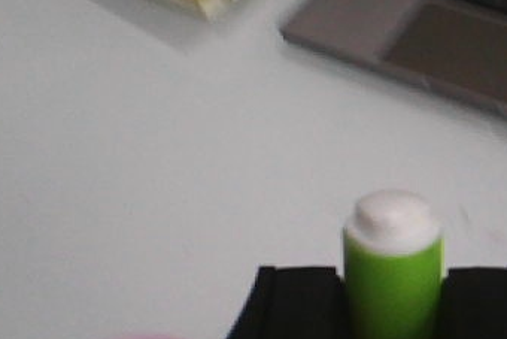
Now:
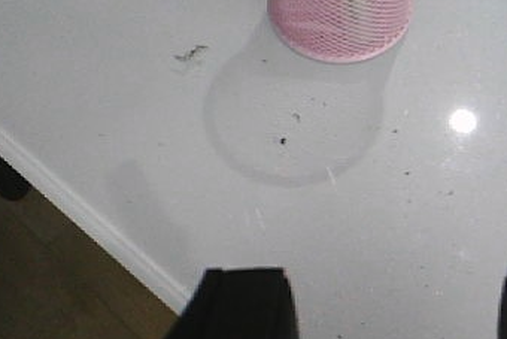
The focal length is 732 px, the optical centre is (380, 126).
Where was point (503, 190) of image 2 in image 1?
out of view
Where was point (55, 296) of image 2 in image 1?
out of view
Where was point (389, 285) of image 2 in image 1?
out of view
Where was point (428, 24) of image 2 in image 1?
out of view
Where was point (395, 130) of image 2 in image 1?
out of view
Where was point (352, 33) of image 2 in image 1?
out of view
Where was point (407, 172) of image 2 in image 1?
out of view
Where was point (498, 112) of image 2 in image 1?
out of view
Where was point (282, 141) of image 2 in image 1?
out of view
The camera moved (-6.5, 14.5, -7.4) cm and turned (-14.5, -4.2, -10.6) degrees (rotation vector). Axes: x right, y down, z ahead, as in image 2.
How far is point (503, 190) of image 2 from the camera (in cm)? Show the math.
Match in image 1: out of view, so can't triangulate
Estimated depth ~ 36.8 cm
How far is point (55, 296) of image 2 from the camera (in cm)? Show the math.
Match in image 1: out of view, so can't triangulate
Estimated depth ~ 113.7 cm
